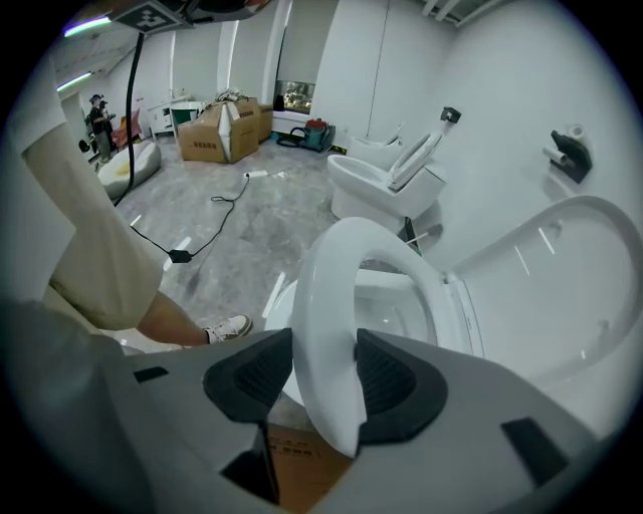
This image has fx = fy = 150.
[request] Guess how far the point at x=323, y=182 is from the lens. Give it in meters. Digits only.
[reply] 1.51
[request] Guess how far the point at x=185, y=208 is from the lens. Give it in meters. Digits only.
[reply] 0.91
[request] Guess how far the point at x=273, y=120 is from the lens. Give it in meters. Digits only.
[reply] 2.01
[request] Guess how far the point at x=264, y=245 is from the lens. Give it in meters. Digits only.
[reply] 0.89
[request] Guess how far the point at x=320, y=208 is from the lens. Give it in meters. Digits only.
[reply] 1.22
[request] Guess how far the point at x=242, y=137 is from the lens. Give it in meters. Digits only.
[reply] 1.31
